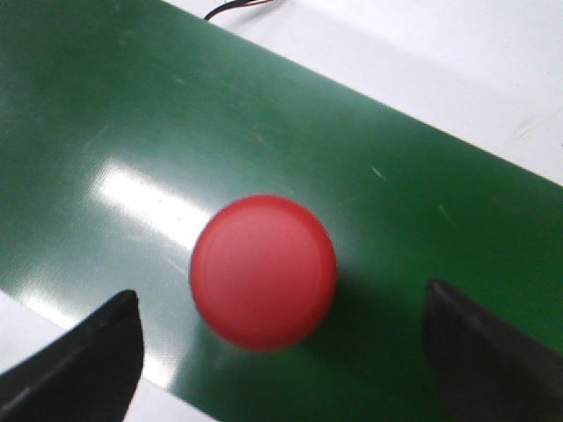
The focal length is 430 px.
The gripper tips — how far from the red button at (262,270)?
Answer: Measured from the fingertips, the red button at (262,270) is 1.8 cm away.
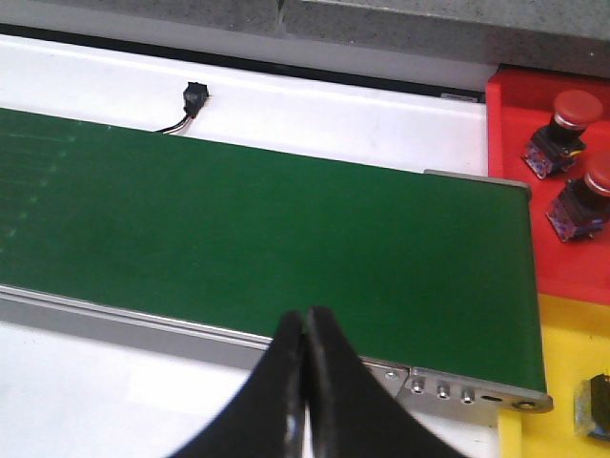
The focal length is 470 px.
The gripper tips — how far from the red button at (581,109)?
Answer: Measured from the fingertips, the red button at (581,109) is 36.8 cm away.
